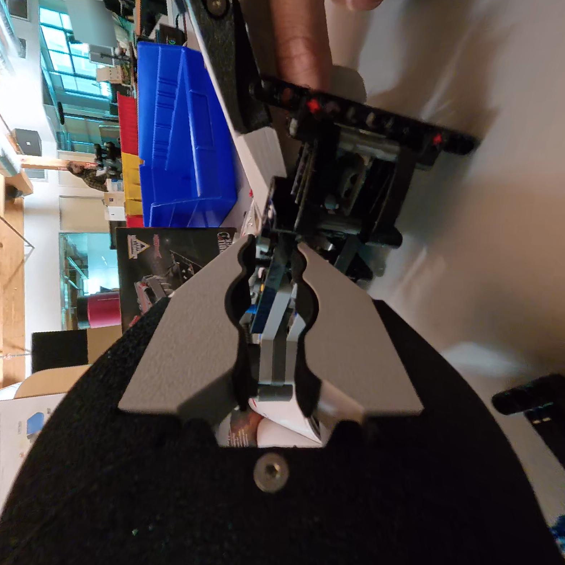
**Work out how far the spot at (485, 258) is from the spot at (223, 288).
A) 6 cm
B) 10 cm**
B) 10 cm

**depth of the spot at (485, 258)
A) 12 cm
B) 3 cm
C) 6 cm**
A) 12 cm

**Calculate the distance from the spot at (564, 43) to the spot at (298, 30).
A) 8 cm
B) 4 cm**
A) 8 cm

